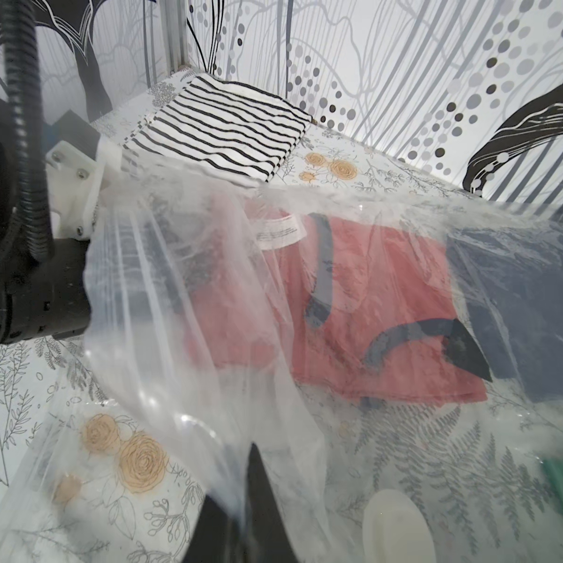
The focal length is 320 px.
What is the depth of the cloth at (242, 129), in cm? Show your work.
Physical span ≈ 20.7 cm
Endpoints: (159, 110), (298, 142)
Apparent span = sqrt((298 - 159)^2 + (142 - 110)^2) = 143 px
Depth = focal length * physical span / apparent span = 320 * 20.7 / 143 = 46.3 cm
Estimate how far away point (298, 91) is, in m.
0.52
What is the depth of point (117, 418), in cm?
25.5
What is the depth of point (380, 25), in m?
0.41
